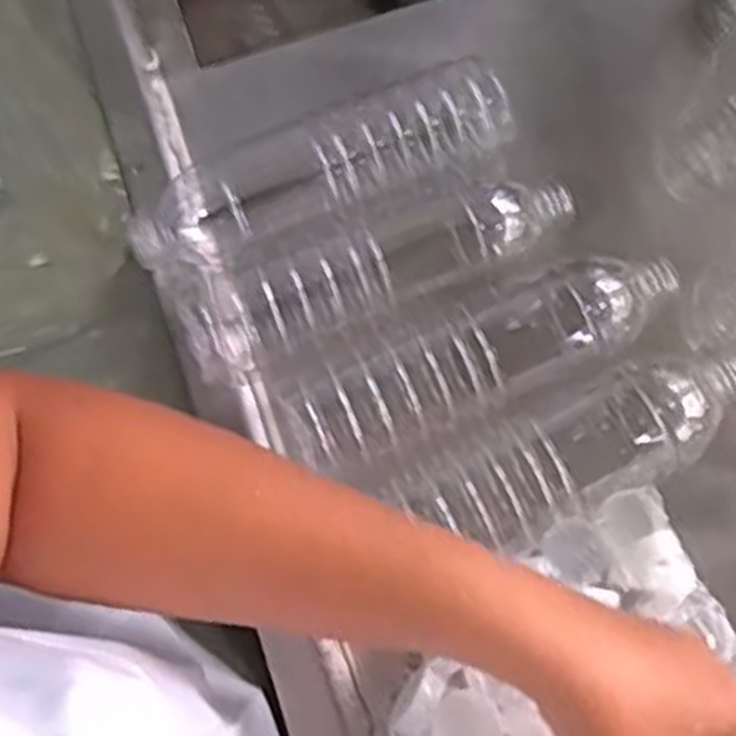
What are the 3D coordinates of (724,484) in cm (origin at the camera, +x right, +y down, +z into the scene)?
(18.1, 5.8, 51.3)

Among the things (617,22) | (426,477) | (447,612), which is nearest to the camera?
(447,612)

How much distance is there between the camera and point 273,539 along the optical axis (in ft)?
1.20

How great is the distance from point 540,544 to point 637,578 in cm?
4.7

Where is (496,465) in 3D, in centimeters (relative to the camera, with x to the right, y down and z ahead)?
(6.2, 4.6, 48.7)

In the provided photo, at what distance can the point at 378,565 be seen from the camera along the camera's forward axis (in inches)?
14.19

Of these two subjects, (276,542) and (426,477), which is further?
(426,477)

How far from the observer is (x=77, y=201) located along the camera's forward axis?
0.66m

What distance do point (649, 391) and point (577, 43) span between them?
225mm

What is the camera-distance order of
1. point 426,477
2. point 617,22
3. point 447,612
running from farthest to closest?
point 617,22 > point 426,477 > point 447,612

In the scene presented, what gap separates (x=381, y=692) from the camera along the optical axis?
0.49m

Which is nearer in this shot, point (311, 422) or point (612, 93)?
point (311, 422)

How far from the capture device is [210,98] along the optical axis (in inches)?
22.64

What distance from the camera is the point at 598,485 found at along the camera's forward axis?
1.576ft

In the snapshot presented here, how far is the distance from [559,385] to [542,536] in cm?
7.2

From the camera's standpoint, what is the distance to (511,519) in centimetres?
49.4

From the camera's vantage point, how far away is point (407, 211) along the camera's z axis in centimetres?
53.2

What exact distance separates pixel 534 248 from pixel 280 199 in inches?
5.63

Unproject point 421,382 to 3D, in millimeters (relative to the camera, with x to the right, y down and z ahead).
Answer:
(26, 6, 487)

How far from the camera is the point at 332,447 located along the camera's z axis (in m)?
0.48

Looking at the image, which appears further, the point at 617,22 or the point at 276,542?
the point at 617,22

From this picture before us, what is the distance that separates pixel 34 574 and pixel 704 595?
1.013 feet

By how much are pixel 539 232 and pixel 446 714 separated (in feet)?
0.77
